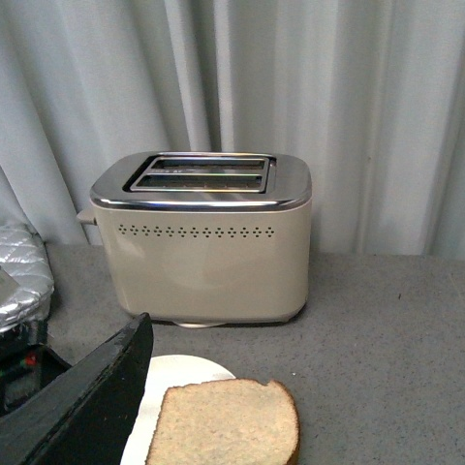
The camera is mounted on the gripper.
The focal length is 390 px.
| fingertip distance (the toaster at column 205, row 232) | 0.323 metres. |
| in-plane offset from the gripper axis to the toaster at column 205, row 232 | Left 0.079 metres; down 0.132 metres. |
